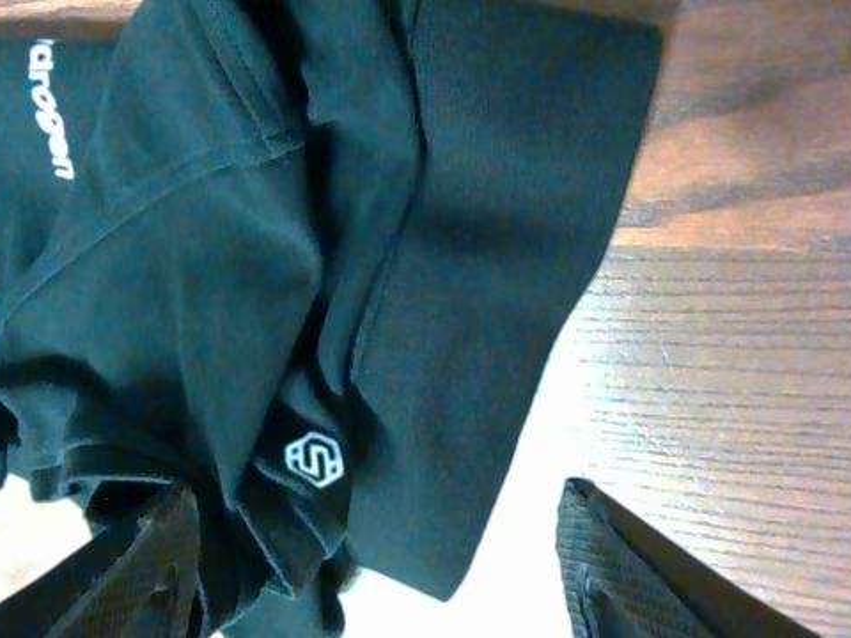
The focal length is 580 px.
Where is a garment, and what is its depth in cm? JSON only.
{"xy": [210, 247], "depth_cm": 18.7}
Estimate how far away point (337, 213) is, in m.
0.175
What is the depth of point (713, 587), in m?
0.060
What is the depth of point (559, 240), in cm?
16.5
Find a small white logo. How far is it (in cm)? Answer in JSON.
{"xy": [316, 463], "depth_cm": 17.9}
